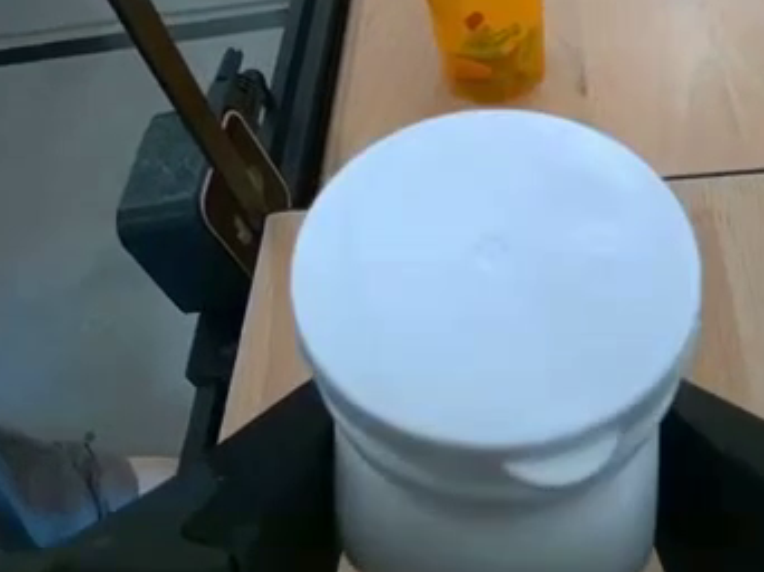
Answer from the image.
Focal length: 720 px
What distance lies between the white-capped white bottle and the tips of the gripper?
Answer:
1.8 in
